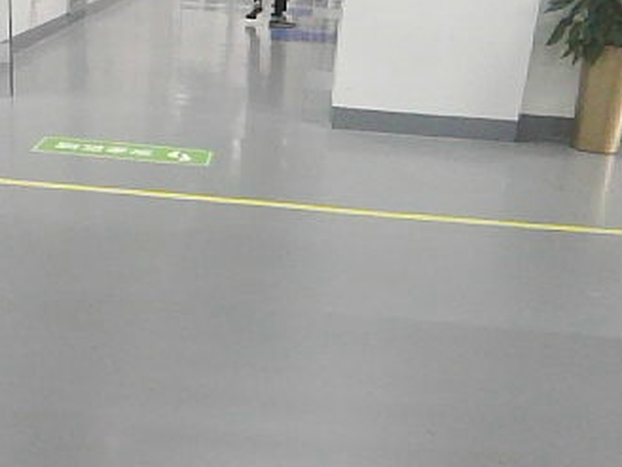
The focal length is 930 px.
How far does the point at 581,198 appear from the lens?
3.810 metres

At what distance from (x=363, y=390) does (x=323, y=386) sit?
0.090 meters

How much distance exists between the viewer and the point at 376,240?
10.072 ft

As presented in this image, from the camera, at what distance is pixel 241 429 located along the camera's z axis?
6.148 ft

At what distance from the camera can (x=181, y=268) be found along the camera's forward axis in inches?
104.97

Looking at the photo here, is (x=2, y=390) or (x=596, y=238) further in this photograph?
(x=596, y=238)

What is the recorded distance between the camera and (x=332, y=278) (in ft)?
8.901

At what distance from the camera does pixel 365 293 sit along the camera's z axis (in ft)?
8.618

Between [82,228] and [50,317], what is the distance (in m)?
0.684

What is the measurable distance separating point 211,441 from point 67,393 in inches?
13.41

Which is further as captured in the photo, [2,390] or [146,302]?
[146,302]

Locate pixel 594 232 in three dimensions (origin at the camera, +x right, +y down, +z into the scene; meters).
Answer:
(0.995, -0.002, 3.402)

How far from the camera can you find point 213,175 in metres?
3.616

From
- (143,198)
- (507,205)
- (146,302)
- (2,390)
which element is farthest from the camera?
(507,205)

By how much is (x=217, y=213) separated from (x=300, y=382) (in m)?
1.204

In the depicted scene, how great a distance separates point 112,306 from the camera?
2356mm

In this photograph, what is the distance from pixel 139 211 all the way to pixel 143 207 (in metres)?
0.051

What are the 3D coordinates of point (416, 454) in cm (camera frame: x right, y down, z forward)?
(20.9, 44.0, 186.8)

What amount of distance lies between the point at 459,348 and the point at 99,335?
2.931ft

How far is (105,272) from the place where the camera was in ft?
8.444

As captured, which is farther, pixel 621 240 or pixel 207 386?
pixel 621 240

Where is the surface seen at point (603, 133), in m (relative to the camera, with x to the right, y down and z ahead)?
(1.406, -0.479, 4.683)

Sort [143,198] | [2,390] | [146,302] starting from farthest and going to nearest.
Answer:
[143,198] → [146,302] → [2,390]
